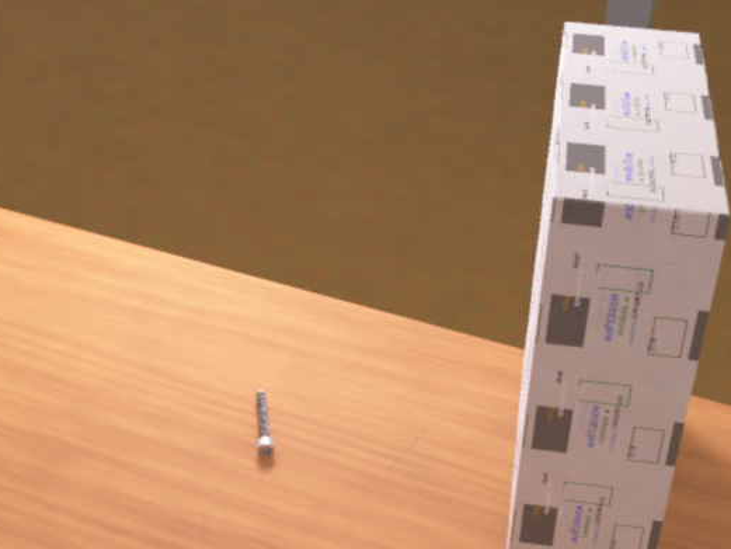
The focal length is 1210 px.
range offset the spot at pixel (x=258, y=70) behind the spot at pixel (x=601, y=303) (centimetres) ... 215.8
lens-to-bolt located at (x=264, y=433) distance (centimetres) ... 62.3
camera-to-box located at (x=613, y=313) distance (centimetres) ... 44.8
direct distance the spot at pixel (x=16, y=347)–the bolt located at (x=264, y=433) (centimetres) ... 16.5
